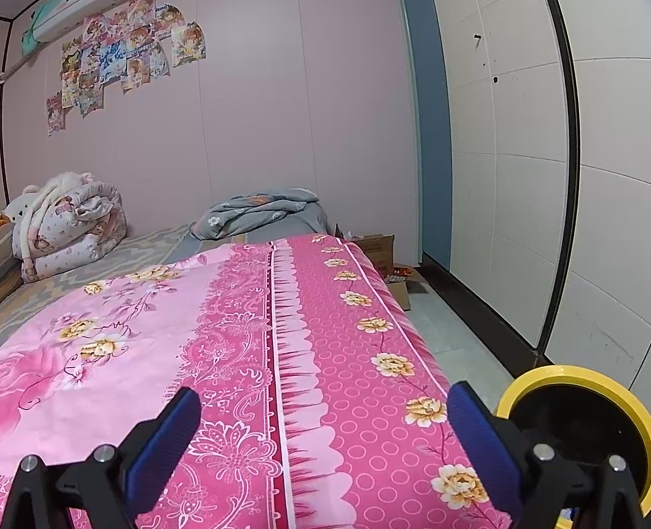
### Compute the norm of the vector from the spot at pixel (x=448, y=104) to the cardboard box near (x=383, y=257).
86.3 cm.

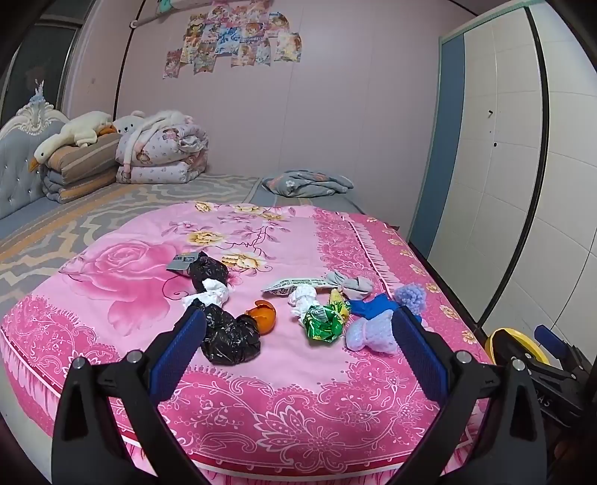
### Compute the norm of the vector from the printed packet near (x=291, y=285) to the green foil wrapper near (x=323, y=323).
10.3 cm.

